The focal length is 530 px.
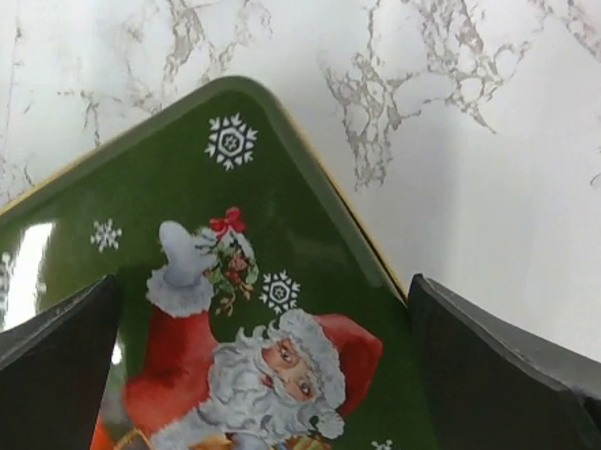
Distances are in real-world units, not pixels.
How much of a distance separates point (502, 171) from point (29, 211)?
0.554 ft

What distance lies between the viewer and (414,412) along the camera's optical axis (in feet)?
0.48

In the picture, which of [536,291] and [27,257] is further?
[536,291]

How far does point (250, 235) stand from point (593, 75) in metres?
0.15

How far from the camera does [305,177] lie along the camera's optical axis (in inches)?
5.74

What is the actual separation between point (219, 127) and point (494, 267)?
0.12 m

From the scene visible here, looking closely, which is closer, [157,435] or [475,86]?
[157,435]

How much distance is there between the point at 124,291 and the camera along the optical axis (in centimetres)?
15.0

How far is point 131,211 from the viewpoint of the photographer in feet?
0.49

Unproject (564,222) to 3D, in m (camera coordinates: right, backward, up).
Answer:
(0.101, -0.209, 0.001)

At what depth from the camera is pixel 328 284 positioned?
146 mm

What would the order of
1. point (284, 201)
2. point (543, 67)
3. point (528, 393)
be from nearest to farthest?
point (528, 393), point (284, 201), point (543, 67)

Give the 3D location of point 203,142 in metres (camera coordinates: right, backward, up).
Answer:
(-0.027, -0.146, 0.023)

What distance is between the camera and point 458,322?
0.11m

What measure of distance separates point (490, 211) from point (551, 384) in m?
0.14

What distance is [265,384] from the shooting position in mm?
148

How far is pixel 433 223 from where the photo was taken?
0.692ft

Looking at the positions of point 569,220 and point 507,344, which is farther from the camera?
point 569,220

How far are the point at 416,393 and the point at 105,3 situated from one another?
18.8cm

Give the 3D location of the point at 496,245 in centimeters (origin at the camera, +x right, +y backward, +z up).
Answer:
(7.6, -21.1, -0.8)

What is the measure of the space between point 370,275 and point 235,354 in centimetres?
4.3

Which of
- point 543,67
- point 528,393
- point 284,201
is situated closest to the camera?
point 528,393

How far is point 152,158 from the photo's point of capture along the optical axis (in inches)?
5.82
